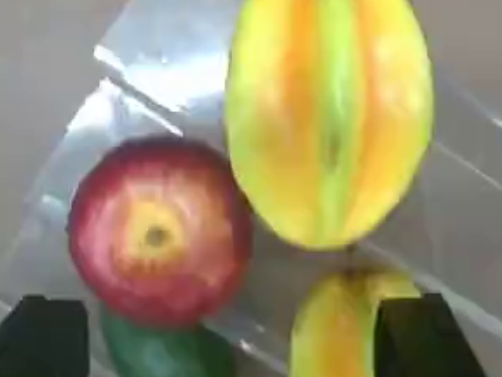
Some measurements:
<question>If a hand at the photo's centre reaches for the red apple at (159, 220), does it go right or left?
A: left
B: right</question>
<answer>A</answer>
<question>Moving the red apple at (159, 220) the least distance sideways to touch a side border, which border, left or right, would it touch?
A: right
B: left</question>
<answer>B</answer>
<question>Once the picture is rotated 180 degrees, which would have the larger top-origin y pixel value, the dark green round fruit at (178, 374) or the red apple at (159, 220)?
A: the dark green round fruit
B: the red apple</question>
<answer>B</answer>
